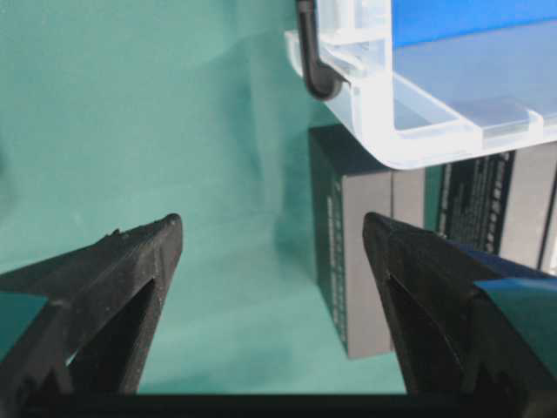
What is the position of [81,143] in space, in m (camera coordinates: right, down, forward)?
(-0.127, -0.041, 0.374)

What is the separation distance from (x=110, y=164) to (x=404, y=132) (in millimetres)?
222

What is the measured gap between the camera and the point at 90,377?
0.410 ft

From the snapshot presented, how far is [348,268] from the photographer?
1.165 ft

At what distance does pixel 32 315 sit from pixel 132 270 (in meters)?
0.034

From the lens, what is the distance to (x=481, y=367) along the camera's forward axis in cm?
9.1

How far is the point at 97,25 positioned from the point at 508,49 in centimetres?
25.6

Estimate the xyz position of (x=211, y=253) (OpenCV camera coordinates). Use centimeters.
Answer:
(-4.5, 3.8, 43.1)

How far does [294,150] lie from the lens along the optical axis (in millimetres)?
408

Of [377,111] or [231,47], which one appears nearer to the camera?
[377,111]

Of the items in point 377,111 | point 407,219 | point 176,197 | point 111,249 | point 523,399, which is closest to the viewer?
point 523,399

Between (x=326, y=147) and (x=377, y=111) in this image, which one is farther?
(x=326, y=147)

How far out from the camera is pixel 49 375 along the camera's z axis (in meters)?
0.090

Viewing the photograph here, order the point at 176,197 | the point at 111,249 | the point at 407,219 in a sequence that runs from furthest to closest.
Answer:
1. the point at 176,197
2. the point at 407,219
3. the point at 111,249

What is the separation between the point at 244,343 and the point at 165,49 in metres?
0.253

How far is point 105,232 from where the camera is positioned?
0.405 meters

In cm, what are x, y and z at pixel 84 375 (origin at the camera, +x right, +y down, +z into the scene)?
(-4.2, 3.9, 12.5)

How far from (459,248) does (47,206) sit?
33.1cm

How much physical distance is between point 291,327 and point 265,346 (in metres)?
0.028

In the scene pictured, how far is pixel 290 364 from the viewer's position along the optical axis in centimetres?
49.5

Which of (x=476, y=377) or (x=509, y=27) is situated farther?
(x=509, y=27)

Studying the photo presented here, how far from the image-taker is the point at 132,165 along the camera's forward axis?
38.8 centimetres

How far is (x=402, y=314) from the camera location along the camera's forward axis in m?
0.136
